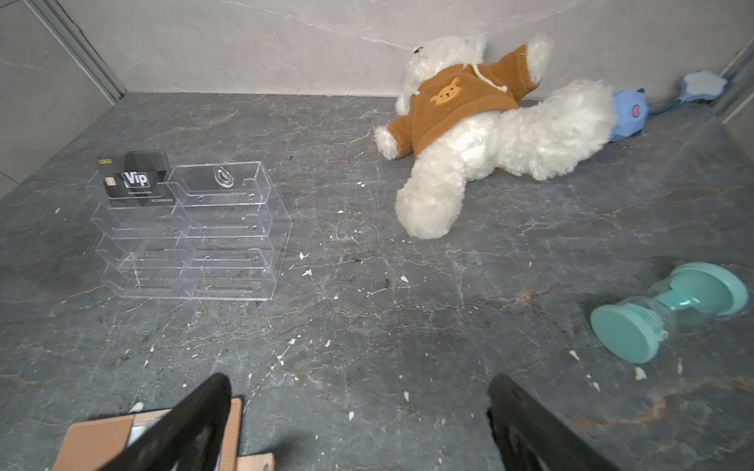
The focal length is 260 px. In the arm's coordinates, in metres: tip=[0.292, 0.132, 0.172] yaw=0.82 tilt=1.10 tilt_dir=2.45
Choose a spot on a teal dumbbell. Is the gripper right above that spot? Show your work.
Teal dumbbell: at (668, 310)
Spot straight below the gripper: (380, 418)
Gap right in the picture ≈ 0.242 m
Gap up in the picture ≈ 0.063 m
Picture right, in the arm's axes = (cos(yaw), sin(yaw)) = (cos(0.82), sin(0.82)) = (0.682, 0.731)
Picture up, in the arm's axes = (-sin(yaw), cos(yaw)) = (-0.731, 0.682)
Move = gap right × picture right + gap up × picture up = 0.242 × (0.682, 0.731) + 0.063 × (-0.731, 0.682) = (0.119, 0.220) m
New position = tip + move = (0.292, 0.132) + (0.119, 0.220) = (0.411, 0.352) m
Length of the move = √(0.119² + 0.220²) = 0.250 m
Lined up (within 0.02 m)? 0.250 ≥ 0.02, so no
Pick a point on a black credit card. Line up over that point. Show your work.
Black credit card: at (136, 181)
Spot straight below the gripper: (380, 418)
Gap right in the picture ≈ -0.257 m
Gap up in the picture ≈ 0.208 m
Picture right, in the arm's axes = (cos(yaw), sin(yaw)) = (cos(0.82), sin(0.82)) = (0.682, 0.731)
Picture up, in the arm's axes = (-sin(yaw), cos(yaw)) = (-0.731, 0.682)
Move = gap right × picture right + gap up × picture up = -0.257 × (0.682, 0.731) + 0.208 × (-0.731, 0.682) = (-0.327, -0.046) m
New position = tip + move = (0.292, 0.132) + (-0.327, -0.046) = (-0.035, 0.086) m
Length of the move = √((-0.327)² + (-0.046)²) = 0.330 m
Already lined up (within 0.02 m)? 0.330 ≥ 0.02, so no
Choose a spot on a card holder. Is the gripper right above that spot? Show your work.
Card holder: at (95, 444)
Spot straight below the gripper: (380, 418)
Gap right in the picture ≈ -0.252 m
Gap up in the picture ≈ -0.015 m
Picture right, in the arm's axes = (cos(yaw), sin(yaw)) = (cos(0.82), sin(0.82)) = (0.682, 0.731)
Picture up, in the arm's axes = (-sin(yaw), cos(yaw)) = (-0.731, 0.682)
Move = gap right × picture right + gap up × picture up = -0.252 × (0.682, 0.731) + (-0.015) × (-0.731, 0.682) = (-0.161, -0.194) m
New position = tip + move = (0.292, 0.132) + (-0.161, -0.194) = (0.131, -0.062) m
Length of the move = √((-0.161)² + (-0.194)²) = 0.252 m
Lined up (within 0.02 m)? 0.252 ≥ 0.02, so no
